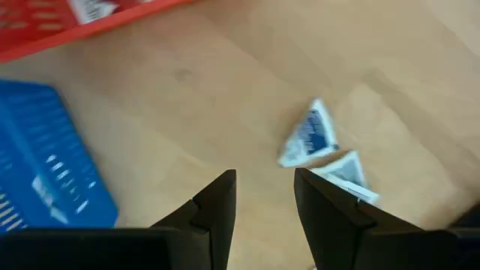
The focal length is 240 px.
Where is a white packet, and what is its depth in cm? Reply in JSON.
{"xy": [310, 143], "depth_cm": 19.4}
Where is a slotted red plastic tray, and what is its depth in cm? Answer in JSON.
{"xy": [40, 25], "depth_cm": 15.5}
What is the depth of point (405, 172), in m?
0.203
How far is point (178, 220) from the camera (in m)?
0.061
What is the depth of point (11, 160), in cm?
21.0
